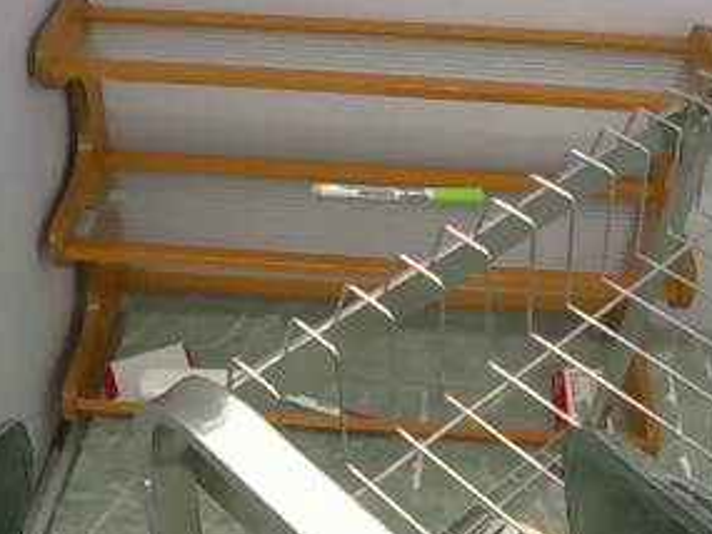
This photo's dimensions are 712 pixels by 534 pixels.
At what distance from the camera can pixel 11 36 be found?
2.185ft

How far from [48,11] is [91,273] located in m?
0.233

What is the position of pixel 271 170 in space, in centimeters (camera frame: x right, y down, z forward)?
(-7.4, -8.2, 84.4)

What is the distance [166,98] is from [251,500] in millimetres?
599

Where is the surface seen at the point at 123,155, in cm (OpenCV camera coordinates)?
(-20.4, -9.7, 85.1)

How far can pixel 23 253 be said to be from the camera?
71.8 cm

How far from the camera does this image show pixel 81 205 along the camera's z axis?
778 millimetres

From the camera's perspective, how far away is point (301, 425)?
0.825 m

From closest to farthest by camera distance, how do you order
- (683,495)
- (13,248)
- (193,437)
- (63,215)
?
(683,495)
(193,437)
(13,248)
(63,215)

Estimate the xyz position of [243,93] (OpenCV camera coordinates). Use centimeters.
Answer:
(-9.5, -14.4, 82.1)

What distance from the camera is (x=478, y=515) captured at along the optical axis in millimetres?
765

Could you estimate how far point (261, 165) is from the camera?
84.6cm

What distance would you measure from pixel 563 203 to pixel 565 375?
39.6 cm

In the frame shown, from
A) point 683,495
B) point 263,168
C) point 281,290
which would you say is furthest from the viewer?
point 281,290

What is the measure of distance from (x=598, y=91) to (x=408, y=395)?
309mm

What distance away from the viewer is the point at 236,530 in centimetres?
74.6

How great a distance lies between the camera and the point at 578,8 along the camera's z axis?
2.509ft

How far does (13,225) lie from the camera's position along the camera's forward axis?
0.697 m

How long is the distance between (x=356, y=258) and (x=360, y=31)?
178mm

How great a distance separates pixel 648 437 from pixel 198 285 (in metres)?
0.426

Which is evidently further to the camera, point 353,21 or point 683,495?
point 353,21

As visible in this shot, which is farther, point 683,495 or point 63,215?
point 63,215

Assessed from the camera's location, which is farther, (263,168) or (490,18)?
(263,168)
